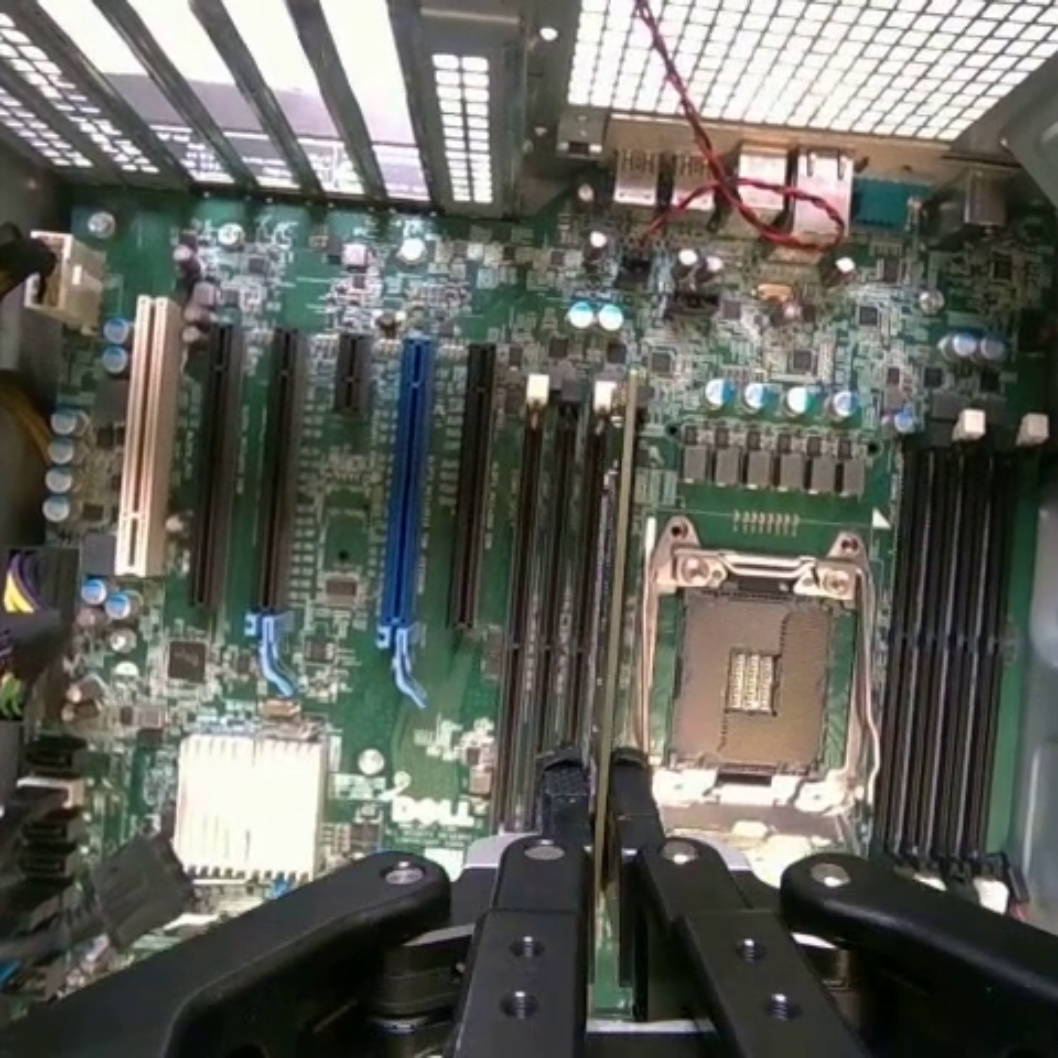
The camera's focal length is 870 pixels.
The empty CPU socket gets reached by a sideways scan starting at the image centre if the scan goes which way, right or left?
right
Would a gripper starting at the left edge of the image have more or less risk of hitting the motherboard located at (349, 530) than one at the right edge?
more
